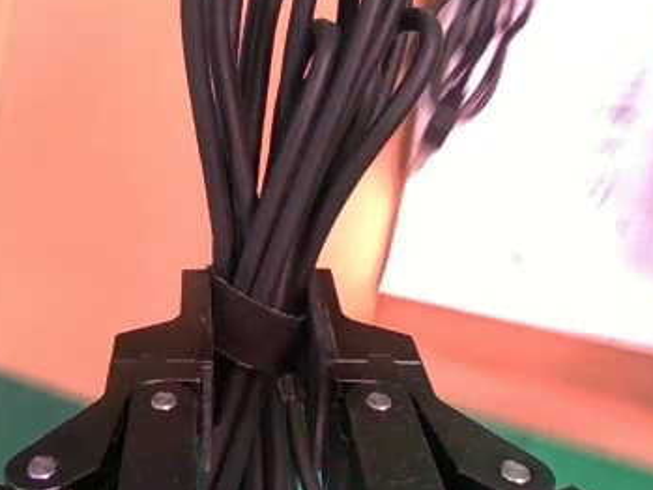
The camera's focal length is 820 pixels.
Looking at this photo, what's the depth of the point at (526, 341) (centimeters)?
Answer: 28.8 cm.
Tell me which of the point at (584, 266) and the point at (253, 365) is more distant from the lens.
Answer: The point at (584, 266).
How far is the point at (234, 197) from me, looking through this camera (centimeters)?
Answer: 15.6 cm.
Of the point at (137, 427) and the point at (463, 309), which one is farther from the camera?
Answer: The point at (463, 309).
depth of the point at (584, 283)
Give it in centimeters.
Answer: 27.9 cm.
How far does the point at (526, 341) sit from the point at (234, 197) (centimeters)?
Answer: 16.2 cm.
